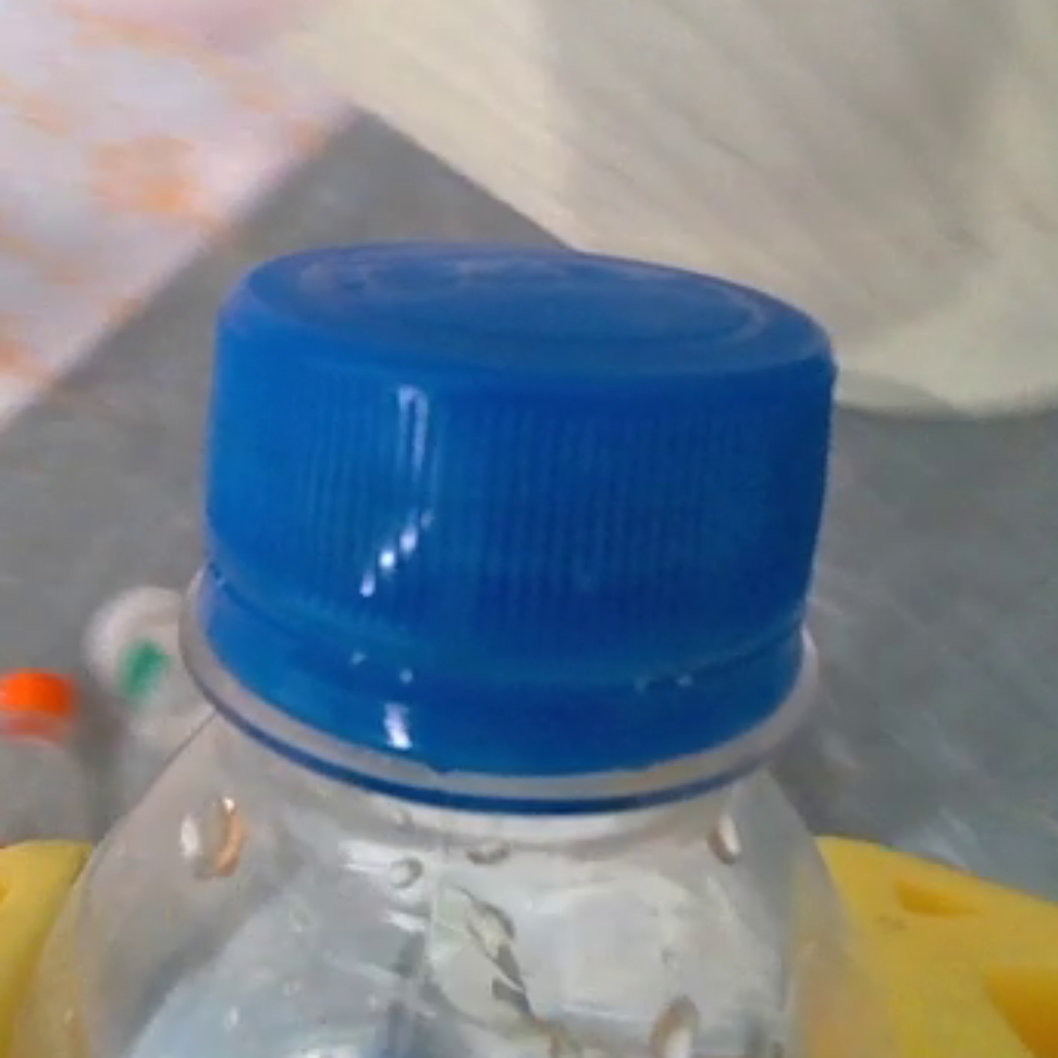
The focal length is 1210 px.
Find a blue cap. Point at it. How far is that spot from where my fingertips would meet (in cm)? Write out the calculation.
Where the fingertips would meet: pixel (454, 900), depth: about 9.3 cm
Blue cap: pixel (515, 487), depth: about 6.4 cm
Ahead = object depth - fingertip depth = 6.4 - 9.3 = -2.9 cm
Right of the fingertips: about 0.3 cm
Down from the fingertips: about -3.3 cm
Total distance = sqrt(ahead^2 + right^2 + down^2) = sqrt((-2.9)^2 + 0.3^2 + (-3.3)^2) = 4.4 cm
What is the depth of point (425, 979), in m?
0.071
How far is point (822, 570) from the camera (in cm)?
30.0
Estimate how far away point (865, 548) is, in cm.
29.5
